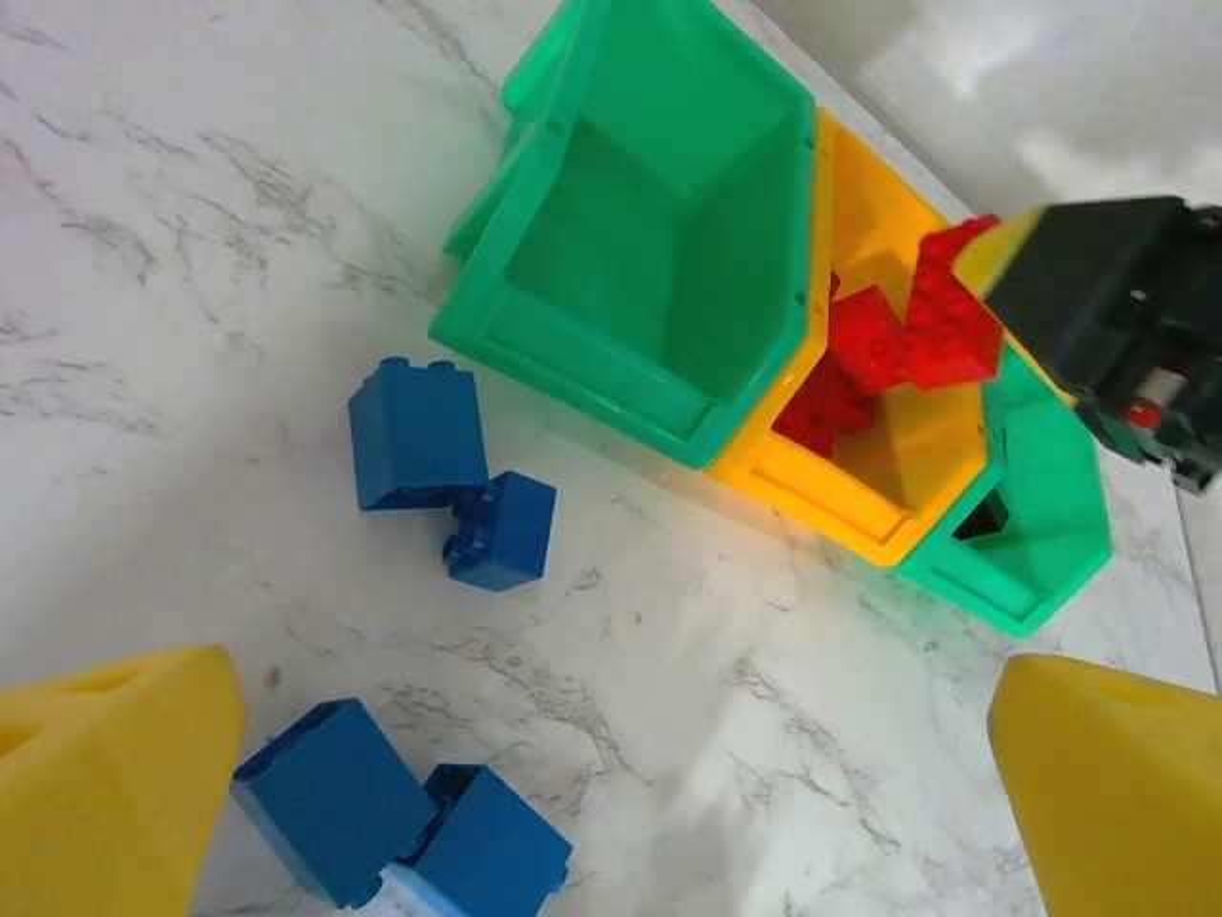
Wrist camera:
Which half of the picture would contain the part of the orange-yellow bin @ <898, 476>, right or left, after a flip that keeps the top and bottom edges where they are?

Left.

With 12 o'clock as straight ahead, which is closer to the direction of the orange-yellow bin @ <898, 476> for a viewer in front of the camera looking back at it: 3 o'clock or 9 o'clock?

9 o'clock.

